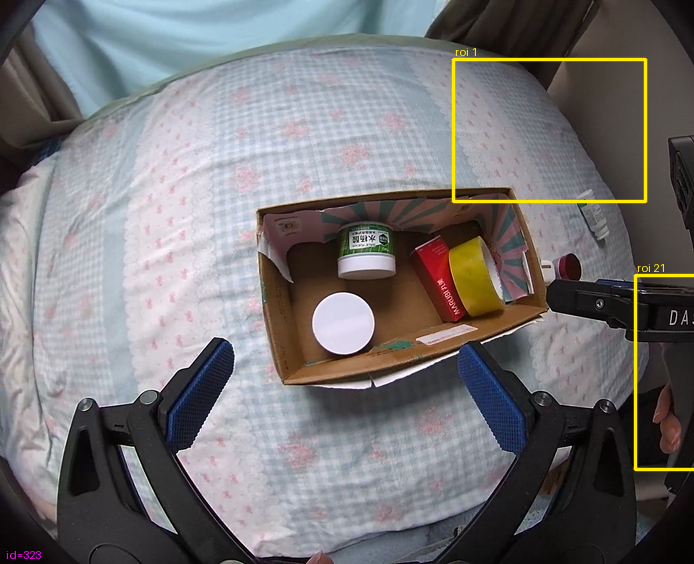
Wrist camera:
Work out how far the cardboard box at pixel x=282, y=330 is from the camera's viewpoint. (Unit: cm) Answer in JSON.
{"result_cm": 25.6}
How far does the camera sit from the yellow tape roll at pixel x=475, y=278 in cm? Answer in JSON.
{"result_cm": 27.6}
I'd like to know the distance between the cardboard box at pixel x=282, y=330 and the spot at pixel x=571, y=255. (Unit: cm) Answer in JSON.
{"result_cm": 47.3}
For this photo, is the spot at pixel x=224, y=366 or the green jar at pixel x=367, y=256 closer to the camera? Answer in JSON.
{"result": "spot at pixel x=224, y=366"}
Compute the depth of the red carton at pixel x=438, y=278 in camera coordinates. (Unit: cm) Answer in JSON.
{"result_cm": 31.5}
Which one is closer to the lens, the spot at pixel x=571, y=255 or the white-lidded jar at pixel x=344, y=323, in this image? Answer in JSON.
{"result": "white-lidded jar at pixel x=344, y=323"}
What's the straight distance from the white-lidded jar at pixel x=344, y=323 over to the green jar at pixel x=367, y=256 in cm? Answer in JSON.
{"result_cm": 7.7}
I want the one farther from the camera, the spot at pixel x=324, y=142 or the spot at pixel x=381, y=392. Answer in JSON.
{"result": "spot at pixel x=324, y=142"}
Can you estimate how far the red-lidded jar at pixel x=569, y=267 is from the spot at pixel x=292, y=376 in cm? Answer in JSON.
{"result_cm": 45.7}
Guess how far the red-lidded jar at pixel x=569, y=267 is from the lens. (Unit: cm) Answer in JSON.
{"result_cm": 33.9}
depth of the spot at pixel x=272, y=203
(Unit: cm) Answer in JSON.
{"result_cm": 36.4}
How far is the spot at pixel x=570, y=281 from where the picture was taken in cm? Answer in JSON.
{"result_cm": 10.9}
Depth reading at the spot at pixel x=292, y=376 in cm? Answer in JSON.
{"result_cm": 23.0}
